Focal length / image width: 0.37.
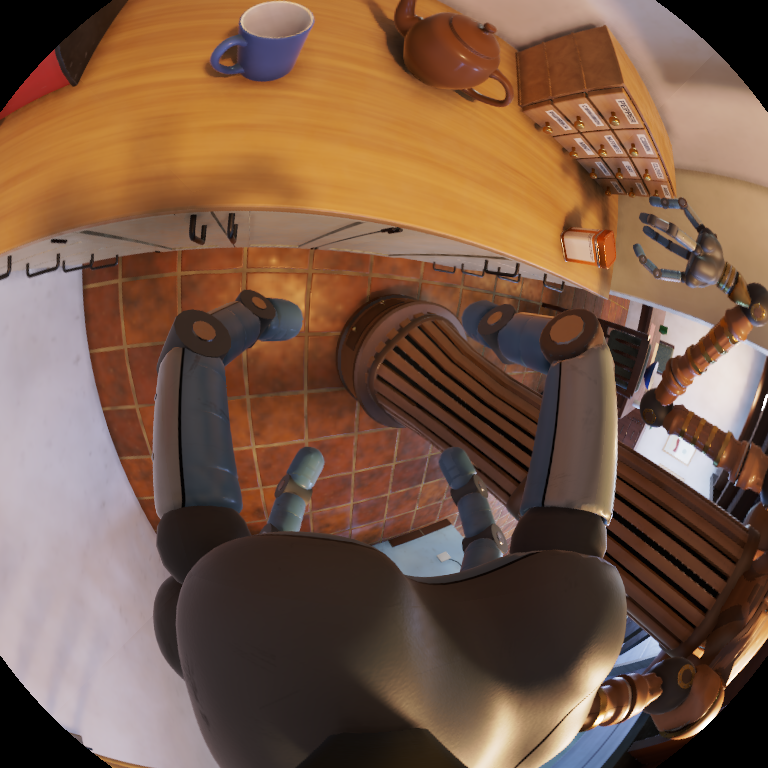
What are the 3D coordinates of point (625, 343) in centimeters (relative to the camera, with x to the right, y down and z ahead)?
(151.2, -25.4, 130.9)

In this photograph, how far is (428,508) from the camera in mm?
2213

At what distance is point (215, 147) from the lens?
20.5 centimetres

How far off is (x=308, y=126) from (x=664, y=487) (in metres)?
1.00

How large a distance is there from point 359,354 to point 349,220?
67.4 centimetres

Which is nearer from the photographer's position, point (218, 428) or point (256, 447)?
point (218, 428)

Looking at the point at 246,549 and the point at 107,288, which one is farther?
the point at 107,288

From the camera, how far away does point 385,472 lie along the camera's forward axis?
1797 millimetres

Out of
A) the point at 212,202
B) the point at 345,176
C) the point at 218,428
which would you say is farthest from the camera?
the point at 345,176

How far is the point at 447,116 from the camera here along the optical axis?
0.976ft

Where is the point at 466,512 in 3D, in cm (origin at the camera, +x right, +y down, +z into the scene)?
(5.2, 8.1, 16.2)

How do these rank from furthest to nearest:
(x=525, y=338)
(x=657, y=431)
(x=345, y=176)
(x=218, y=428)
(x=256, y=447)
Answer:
1. (x=657, y=431)
2. (x=256, y=447)
3. (x=345, y=176)
4. (x=525, y=338)
5. (x=218, y=428)

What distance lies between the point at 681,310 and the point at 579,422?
1.04 meters

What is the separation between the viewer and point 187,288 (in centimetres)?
91.0

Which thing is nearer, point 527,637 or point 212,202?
point 527,637

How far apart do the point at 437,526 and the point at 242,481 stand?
177.4 centimetres

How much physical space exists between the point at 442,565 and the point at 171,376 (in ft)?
8.02

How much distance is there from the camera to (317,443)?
1.48 m

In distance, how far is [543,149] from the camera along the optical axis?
1.284 feet

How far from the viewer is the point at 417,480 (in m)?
1.98

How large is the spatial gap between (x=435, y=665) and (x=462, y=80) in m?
0.50

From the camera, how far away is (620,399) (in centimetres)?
187.5

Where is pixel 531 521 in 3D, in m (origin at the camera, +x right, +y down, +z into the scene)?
(0.031, 0.029, 0.050)
